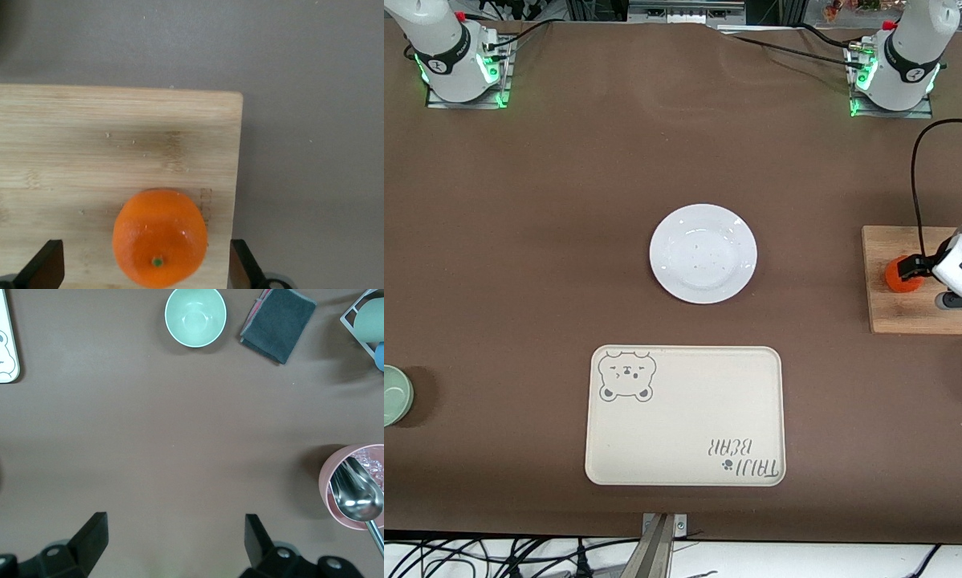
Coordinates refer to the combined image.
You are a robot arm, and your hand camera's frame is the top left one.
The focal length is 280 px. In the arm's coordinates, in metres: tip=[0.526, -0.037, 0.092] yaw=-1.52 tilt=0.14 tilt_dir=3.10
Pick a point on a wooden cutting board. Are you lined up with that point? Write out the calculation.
Wooden cutting board: at (76, 165)
Going straight down, the gripper lands at: (152, 210)
Error right in the image ≈ -0.067 m
Error up in the image ≈ 0.021 m
Image right, in the arm's axes = (cos(yaw), sin(yaw)) = (cos(-1.52), sin(-1.52)) = (0.051, -0.999)
Image up, in the arm's axes = (-sin(yaw), cos(yaw)) = (0.999, 0.051)
Move = error right × image right + error up × image up = -0.067 × (0.051, -0.999) + 0.021 × (0.999, 0.051) = (0.018, 0.068) m
Target = tip + move = (0.526, -0.037) + (0.018, 0.068) = (0.544, 0.031) m
Distance to move = √(0.018² + 0.068²) = 0.070 m
Lined up (within 0.02 m)? 0.070 ≥ 0.02, so no
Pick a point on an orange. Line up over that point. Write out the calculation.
Orange: at (160, 238)
Going straight down, the gripper lands at: (152, 210)
Error right in the image ≈ 0.007 m
Error up in the image ≈ -0.014 m
Image right, in the arm's axes = (cos(yaw), sin(yaw)) = (cos(-1.52), sin(-1.52)) = (0.051, -0.999)
Image up, in the arm's axes = (-sin(yaw), cos(yaw)) = (0.999, 0.051)
Move = error right × image right + error up × image up = 0.007 × (0.051, -0.999) + (-0.014) × (0.999, 0.051) = (-0.014, -0.008) m
Target = tip + move = (0.526, -0.037) + (-0.014, -0.008) = (0.512, -0.045) m
Distance to move = √((-0.014)² + (-0.008)²) = 0.016 m
Lined up before moving (within 0.02 m)? 0.016 < 0.02, so yes
